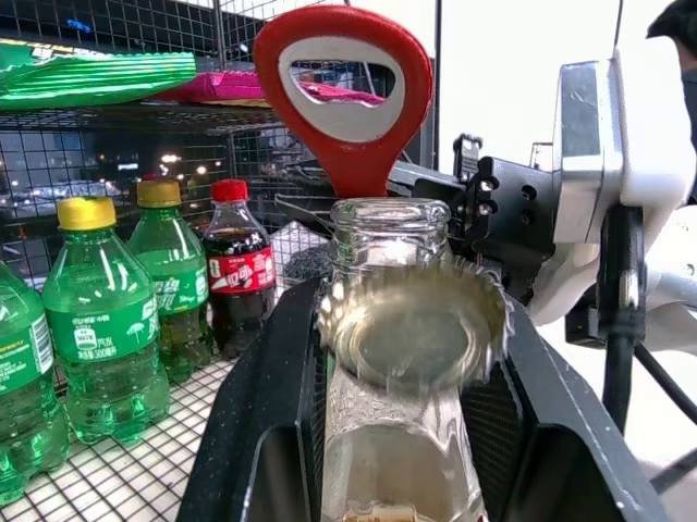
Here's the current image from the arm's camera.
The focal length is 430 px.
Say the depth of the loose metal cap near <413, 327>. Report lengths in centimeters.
7.6 cm from the camera.

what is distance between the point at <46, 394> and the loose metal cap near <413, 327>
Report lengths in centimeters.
Around 26.5 cm, point to point.

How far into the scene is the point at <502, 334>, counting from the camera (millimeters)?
It's 71 mm away.

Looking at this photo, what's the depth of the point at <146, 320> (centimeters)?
The depth is 27.6 cm.

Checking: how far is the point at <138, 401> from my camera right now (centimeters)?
About 28.5 cm from the camera.

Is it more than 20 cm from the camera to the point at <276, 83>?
No

